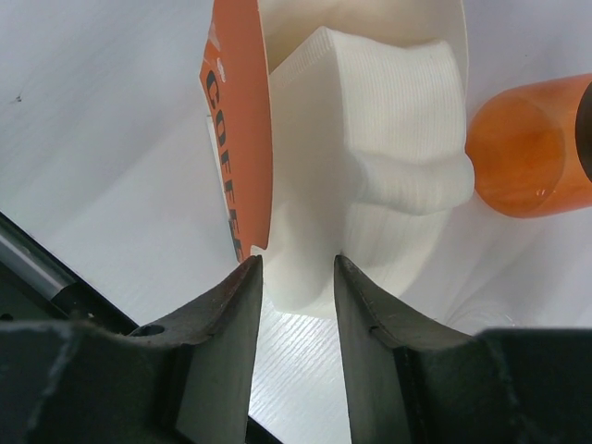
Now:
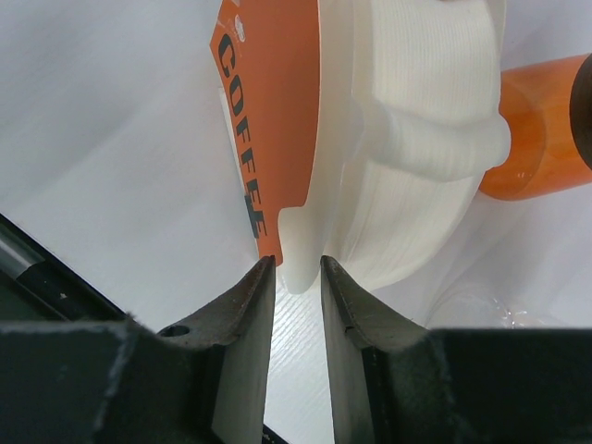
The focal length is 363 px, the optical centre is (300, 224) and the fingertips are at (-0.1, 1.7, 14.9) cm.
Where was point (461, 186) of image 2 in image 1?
[435, 218]
